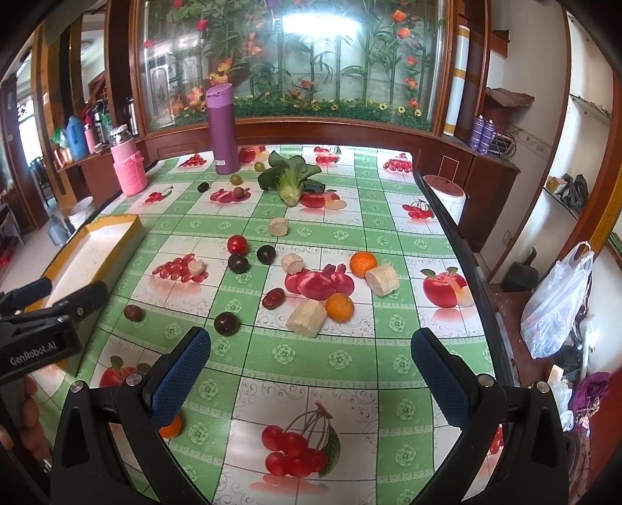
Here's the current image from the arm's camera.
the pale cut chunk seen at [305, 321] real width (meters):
0.033
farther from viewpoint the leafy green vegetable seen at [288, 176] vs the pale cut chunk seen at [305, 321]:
leafy green vegetable
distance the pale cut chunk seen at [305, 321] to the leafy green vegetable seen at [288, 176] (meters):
0.294
